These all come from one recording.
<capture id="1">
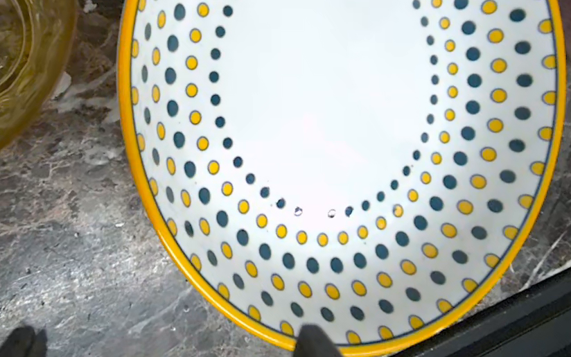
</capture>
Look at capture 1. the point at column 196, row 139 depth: 191 millimetres.
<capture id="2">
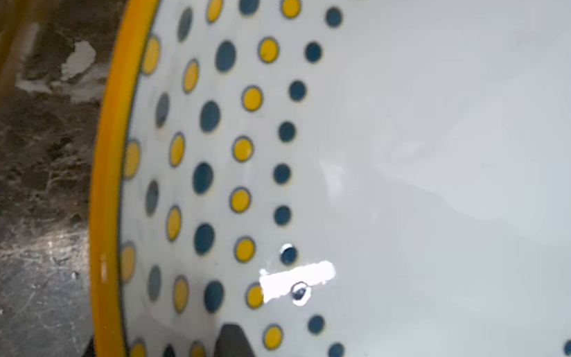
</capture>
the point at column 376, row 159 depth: 128 millimetres.
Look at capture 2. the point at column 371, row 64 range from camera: 121 millimetres.
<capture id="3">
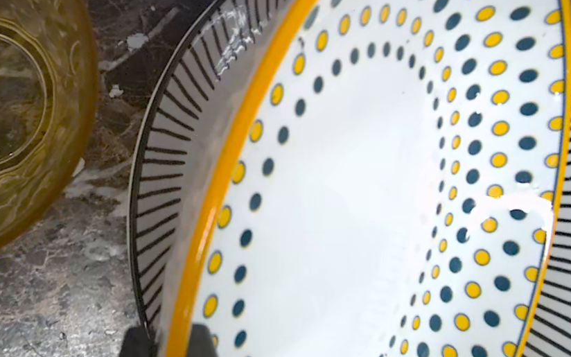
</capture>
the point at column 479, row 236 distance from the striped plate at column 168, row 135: 142 millimetres.
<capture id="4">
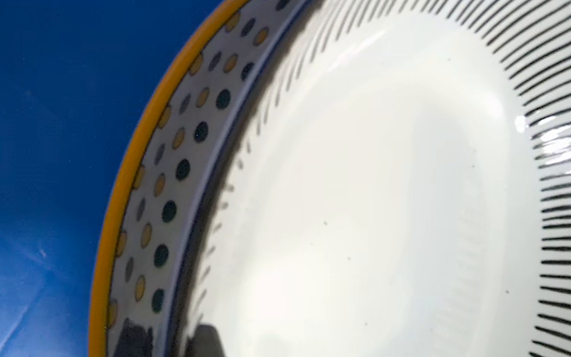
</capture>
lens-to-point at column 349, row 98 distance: 140 millimetres.
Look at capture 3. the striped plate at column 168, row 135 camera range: 156 millimetres.
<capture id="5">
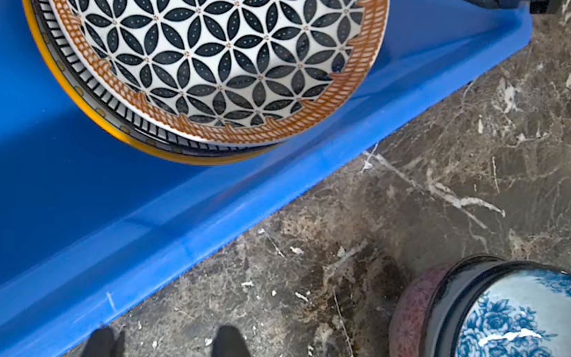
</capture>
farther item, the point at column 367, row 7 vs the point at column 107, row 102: The point at column 367, row 7.
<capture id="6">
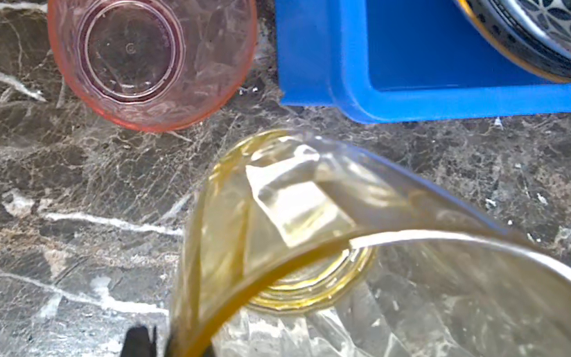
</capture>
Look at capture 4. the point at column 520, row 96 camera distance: 187 millimetres.
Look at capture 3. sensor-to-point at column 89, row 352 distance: 195 millimetres.
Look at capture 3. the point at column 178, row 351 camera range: 80 millimetres.
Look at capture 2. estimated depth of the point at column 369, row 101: 124 millimetres.
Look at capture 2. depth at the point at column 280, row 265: 120 millimetres.
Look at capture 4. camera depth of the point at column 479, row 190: 195 millimetres.
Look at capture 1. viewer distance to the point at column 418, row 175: 256 millimetres.
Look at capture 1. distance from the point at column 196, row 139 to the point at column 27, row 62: 78 millimetres.
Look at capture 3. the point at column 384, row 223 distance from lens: 197 millimetres.
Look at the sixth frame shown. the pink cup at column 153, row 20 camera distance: 252 millimetres.
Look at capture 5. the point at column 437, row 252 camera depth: 403 millimetres.
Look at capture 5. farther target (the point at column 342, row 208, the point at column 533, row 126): The point at column 533, row 126.
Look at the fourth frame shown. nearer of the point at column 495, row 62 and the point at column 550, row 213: The point at column 495, row 62.
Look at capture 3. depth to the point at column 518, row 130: 215 millimetres.
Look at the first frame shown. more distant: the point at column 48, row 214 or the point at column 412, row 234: The point at column 412, row 234.
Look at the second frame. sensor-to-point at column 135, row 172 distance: 75 millimetres.
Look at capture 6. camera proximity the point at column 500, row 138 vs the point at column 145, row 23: The point at column 145, row 23.
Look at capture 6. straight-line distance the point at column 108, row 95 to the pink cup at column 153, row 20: 49 millimetres.
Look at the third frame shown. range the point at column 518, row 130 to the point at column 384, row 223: 67 millimetres.
